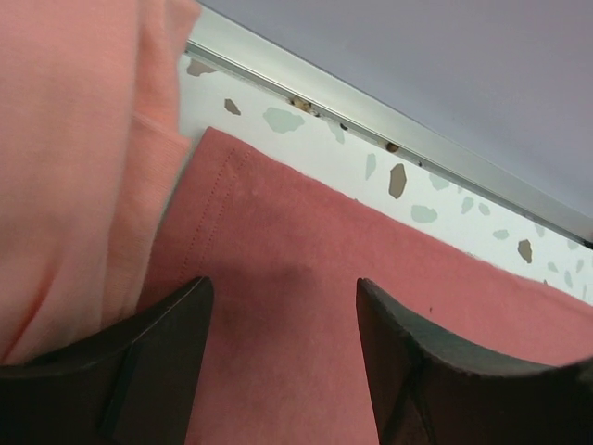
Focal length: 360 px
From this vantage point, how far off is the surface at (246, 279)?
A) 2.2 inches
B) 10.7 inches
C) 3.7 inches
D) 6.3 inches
D) 6.3 inches
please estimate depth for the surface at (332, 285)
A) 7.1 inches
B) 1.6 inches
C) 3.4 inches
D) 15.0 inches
A) 7.1 inches
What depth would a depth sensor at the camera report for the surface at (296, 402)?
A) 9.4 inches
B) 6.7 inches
B) 6.7 inches
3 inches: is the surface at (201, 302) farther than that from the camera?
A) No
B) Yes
B) Yes
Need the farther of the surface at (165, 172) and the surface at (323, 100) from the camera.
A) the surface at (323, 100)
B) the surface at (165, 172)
A) the surface at (323, 100)
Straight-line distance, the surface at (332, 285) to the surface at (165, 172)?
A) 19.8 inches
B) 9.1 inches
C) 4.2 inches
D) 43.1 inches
C) 4.2 inches
